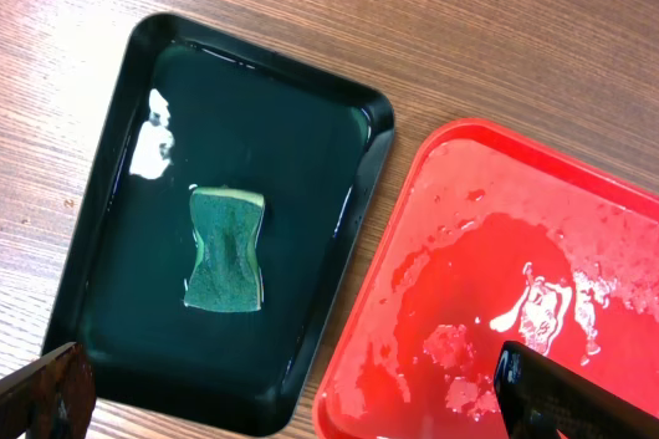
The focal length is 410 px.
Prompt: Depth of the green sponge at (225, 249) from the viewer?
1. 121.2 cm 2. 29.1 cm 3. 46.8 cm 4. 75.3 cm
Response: 2.

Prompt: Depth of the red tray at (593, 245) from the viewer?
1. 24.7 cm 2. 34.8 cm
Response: 2.

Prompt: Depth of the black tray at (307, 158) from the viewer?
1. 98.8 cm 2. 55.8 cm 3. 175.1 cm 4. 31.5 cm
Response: 4.

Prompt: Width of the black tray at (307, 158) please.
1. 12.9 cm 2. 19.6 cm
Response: 2.

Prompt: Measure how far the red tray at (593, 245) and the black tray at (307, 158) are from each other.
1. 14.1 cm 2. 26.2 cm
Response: 2.

